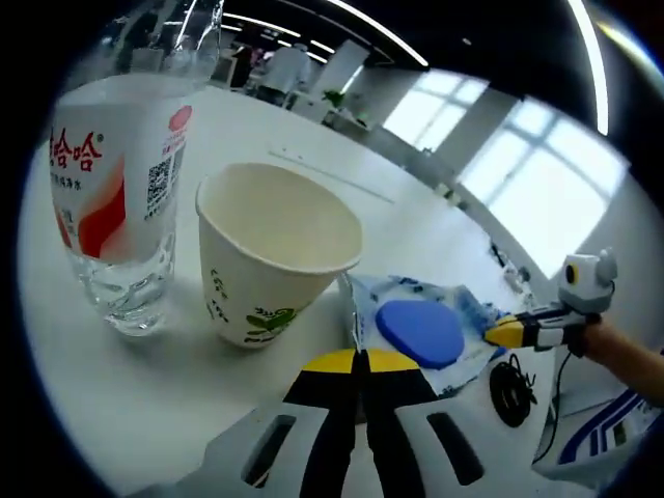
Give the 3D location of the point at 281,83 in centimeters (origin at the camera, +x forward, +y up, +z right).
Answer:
(180.2, 190.1, -79.5)

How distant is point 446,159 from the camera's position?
2733 mm

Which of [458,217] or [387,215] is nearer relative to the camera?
[387,215]

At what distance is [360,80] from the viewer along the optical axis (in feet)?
14.587

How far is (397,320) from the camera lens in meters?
0.177

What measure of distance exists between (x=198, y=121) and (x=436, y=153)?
3.292 meters

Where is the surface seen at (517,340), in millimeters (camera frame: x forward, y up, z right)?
(181, -96, 183)

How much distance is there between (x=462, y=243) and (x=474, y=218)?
2.051m

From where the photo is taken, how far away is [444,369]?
0.162m

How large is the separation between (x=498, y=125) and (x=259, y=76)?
3.019 meters

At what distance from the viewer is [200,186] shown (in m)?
0.060

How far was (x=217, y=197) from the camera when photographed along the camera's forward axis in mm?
73

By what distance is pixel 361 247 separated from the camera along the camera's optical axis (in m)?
0.087

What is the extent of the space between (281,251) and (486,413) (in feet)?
0.843

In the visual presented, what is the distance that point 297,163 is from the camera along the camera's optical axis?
0.344 metres

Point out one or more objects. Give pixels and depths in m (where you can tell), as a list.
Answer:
- blue oval lid (420, 332): 0.178 m
- clear water bottle (109, 208)
- white paper cup (275, 254): 0.116 m
- black coiled cable (510, 389)

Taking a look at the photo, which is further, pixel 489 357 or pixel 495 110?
pixel 495 110

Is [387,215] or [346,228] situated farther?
[387,215]
